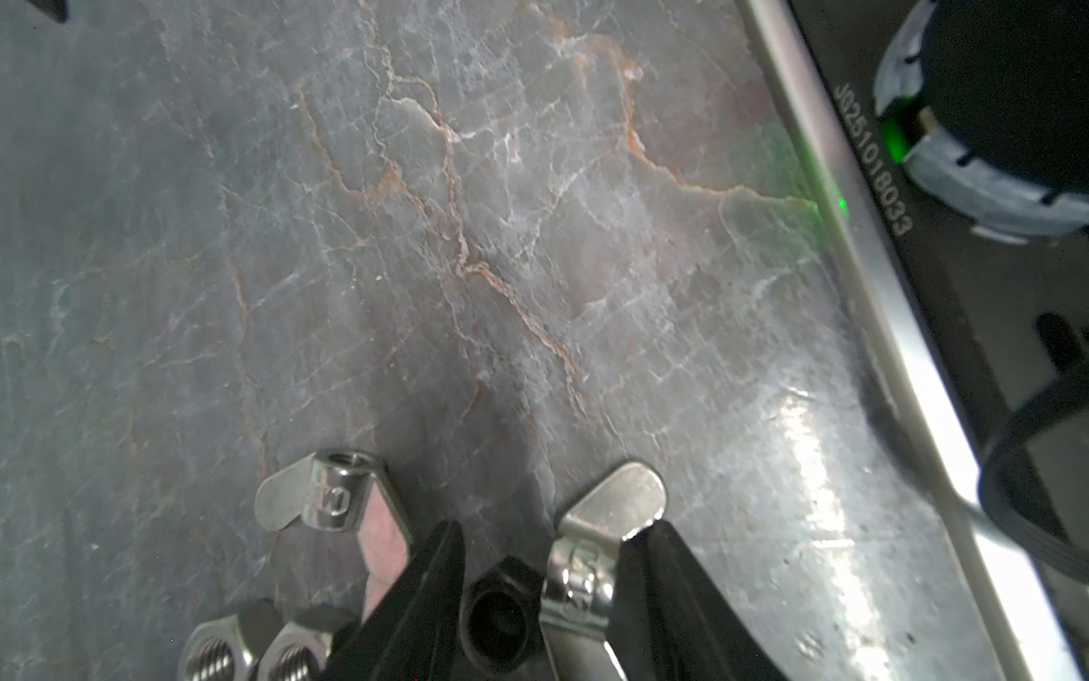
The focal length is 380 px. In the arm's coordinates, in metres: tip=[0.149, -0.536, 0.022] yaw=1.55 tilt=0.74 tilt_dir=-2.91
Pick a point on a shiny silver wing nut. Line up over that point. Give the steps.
Shiny silver wing nut: pixel (589, 548)
Going straight down, the gripper lands at: (548, 548)
Offset right in the picture ≈ 0.010 m
Offset up in the picture ≈ 0.000 m
Picture right, in the arm's axes = (cos(yaw), sin(yaw)) = (cos(1.55), sin(1.55)) = (0.021, 1.000)
Picture up, in the arm's axes = (-sin(yaw), cos(yaw)) = (-1.000, 0.021)
Move = offset right × picture right + offset up × picture up = 0.010 × (0.021, 1.000) + 0.000 × (-1.000, 0.021) = (0.000, 0.010) m
New position = tip + move = (0.149, -0.536) + (0.000, 0.010) = (0.149, -0.526) m
Length of the move = √(0.000² + 0.010²) = 0.010 m
Lined up to begin with (within 0.02 m)? 0.010 < 0.02, so yes
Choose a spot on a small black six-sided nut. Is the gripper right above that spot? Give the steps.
Small black six-sided nut: pixel (501, 613)
Going straight down, the gripper lands at: (548, 548)
Offset right in the picture ≈ -0.014 m
Offset up in the picture ≈ -0.015 m
Picture right, in the arm's axes = (cos(yaw), sin(yaw)) = (cos(1.55), sin(1.55)) = (0.021, 1.000)
Picture up, in the arm's axes = (-sin(yaw), cos(yaw)) = (-1.000, 0.021)
Move = offset right × picture right + offset up × picture up = -0.014 × (0.021, 1.000) + (-0.015) × (-1.000, 0.021) = (0.015, -0.014) m
New position = tip + move = (0.149, -0.536) + (0.015, -0.014) = (0.164, -0.550) m
Length of the move = √(0.015² + (-0.014)²) = 0.021 m
Lined up (within 0.02 m)? 0.021 ≥ 0.02, so no
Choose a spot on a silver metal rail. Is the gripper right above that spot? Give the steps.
Silver metal rail: pixel (883, 330)
Going straight down, the gripper lands at: (548, 548)
Offset right in the picture ≈ 0.086 m
Offset up in the picture ≈ 0.049 m
Picture right, in the arm's axes = (cos(yaw), sin(yaw)) = (cos(1.55), sin(1.55)) = (0.021, 1.000)
Picture up, in the arm's axes = (-sin(yaw), cos(yaw)) = (-1.000, 0.021)
Move = offset right × picture right + offset up × picture up = 0.086 × (0.021, 1.000) + 0.049 × (-1.000, 0.021) = (-0.047, 0.087) m
New position = tip + move = (0.149, -0.536) + (-0.047, 0.087) = (0.102, -0.449) m
Length of the move = √((-0.047)² + 0.087²) = 0.099 m
Lined up (within 0.02 m)? 0.099 ≥ 0.02, so no
